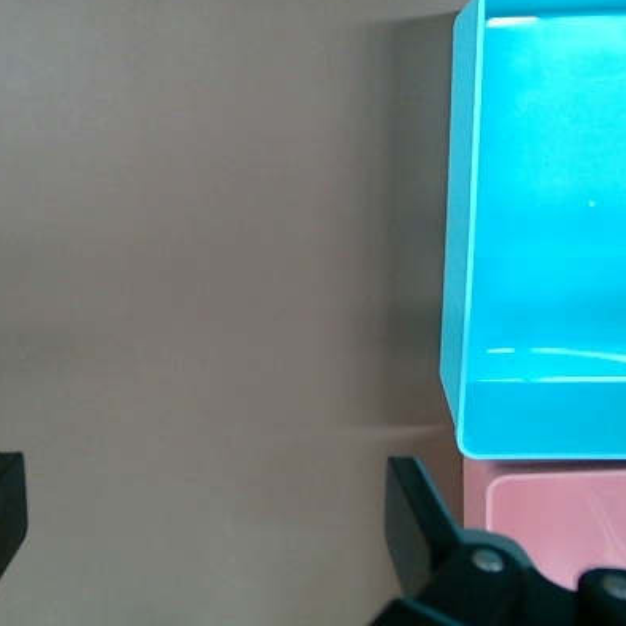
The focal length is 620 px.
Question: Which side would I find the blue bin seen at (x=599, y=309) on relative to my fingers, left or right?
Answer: right

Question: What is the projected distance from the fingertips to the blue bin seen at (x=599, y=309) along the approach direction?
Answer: about 32.6 cm

